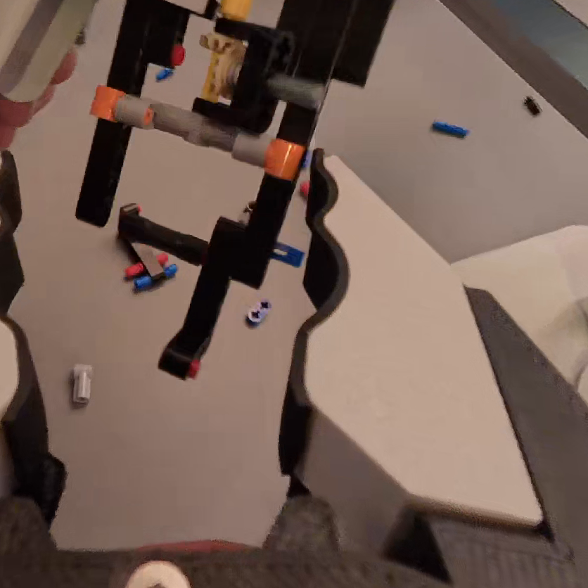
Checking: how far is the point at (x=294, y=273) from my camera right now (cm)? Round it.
Somewhere near 32 centimetres.
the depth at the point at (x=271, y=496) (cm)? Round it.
It's roughly 26 centimetres from the lens.
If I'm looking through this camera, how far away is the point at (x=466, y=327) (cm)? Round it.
It's 9 centimetres away.
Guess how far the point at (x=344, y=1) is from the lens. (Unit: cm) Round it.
I'd estimate 13 centimetres.
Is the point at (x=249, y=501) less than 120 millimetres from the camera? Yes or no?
No
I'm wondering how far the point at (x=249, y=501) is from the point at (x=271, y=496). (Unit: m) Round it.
Roughly 0.01 metres in a straight line.
